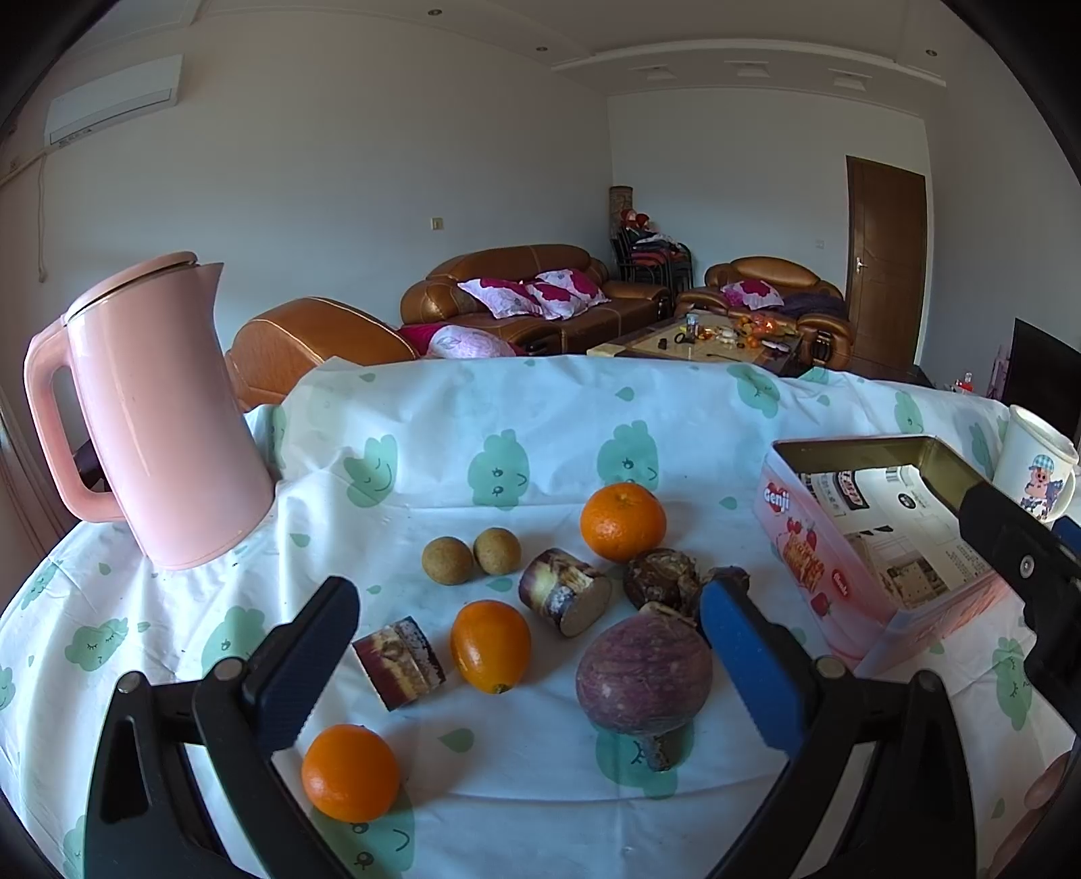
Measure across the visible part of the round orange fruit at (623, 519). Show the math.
Physical size ≈ 4.5 cm
Edge pixels: (584, 539), (659, 503)
Size in pixels = √((659 - 584)² + (539 - 503)²) = 83 px
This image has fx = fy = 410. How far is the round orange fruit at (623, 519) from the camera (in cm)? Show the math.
Depth = focal length × physical size / size in pixels = 410 × 4.5 / 83 = 22.2 cm
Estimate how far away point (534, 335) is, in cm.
210.6
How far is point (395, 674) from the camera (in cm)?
13.9
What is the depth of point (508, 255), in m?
2.763
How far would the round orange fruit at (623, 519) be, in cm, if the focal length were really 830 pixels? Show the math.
Depth = focal length × physical size / size in pixels = 830 × 4.5 / 83 = 45.0 cm
